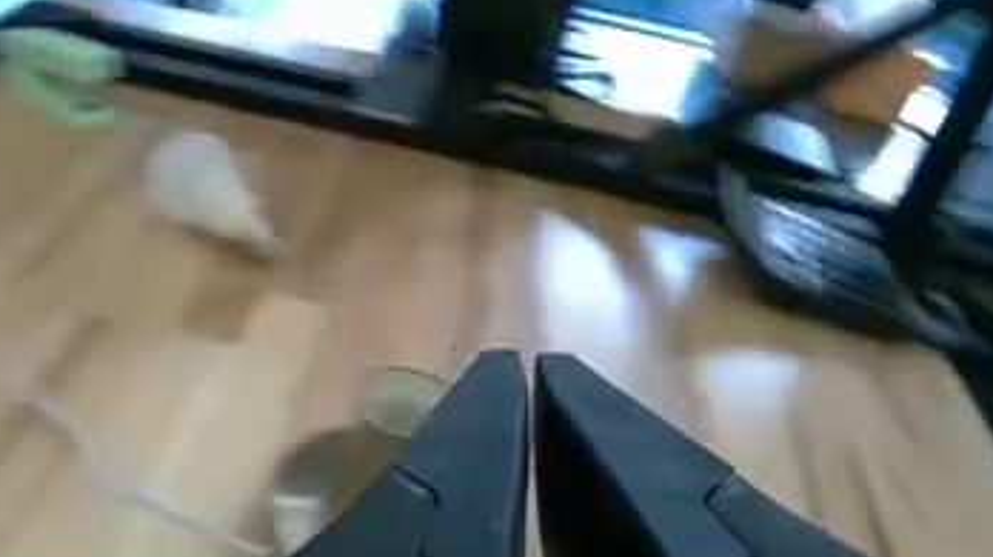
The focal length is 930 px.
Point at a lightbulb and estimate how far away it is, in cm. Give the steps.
Location: (206, 189)
Opposite edges: (169, 138), (232, 247)
Apparent size = √((232 − 169)² + (247 − 138)²) = 126 px
Actual size ≈ 7.8 cm
Distance = focal length × actual size / apparent size = 930 × 7.8 / 126 = 57.6 cm
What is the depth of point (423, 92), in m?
0.781
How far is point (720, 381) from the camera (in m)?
0.556
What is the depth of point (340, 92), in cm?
76.6
